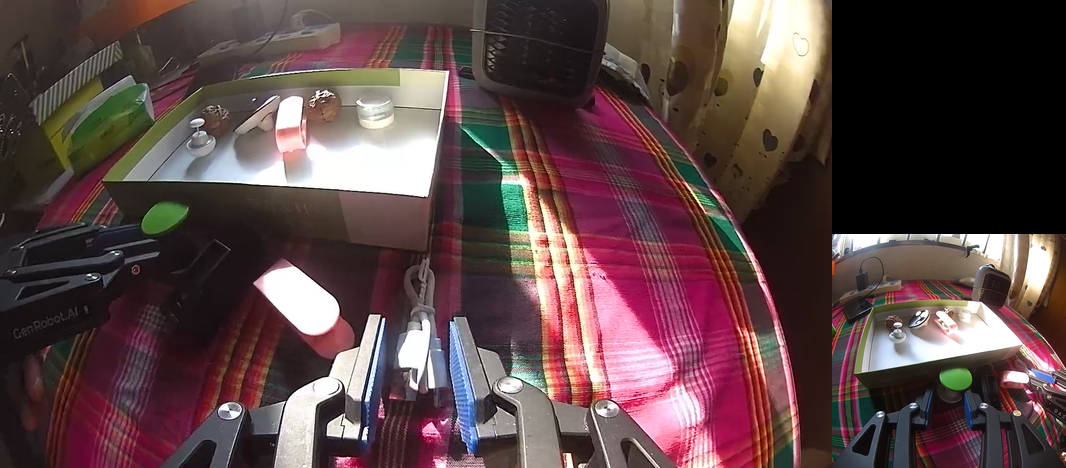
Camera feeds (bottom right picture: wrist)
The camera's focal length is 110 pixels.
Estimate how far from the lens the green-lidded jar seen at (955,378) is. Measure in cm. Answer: 10.5
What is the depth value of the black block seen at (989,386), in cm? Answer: 11.3
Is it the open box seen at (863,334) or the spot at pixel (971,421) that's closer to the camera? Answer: spot at pixel (971,421)
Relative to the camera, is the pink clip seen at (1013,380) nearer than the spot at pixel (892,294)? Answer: yes
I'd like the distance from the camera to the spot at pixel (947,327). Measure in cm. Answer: 19.0
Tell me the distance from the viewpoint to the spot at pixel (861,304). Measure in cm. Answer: 21.5
